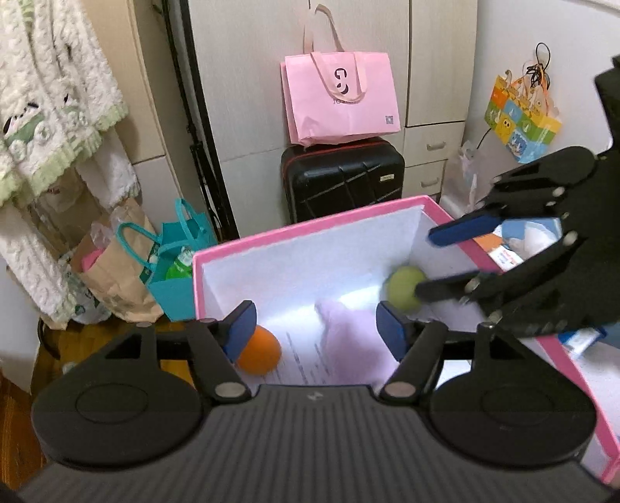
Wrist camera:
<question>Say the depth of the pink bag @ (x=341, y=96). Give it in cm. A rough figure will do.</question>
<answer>I'd say 74 centimeters.</answer>
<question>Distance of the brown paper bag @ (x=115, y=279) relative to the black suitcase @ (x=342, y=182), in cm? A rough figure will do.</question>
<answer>~73 centimeters</answer>
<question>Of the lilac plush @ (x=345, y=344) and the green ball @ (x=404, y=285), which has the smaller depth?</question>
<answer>That would be the lilac plush.</answer>
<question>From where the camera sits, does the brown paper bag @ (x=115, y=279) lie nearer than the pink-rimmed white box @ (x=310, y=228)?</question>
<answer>no</answer>
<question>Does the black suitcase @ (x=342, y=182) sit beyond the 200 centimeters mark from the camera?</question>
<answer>no</answer>
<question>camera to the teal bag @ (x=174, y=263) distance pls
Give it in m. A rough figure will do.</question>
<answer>0.85 meters from the camera.</answer>
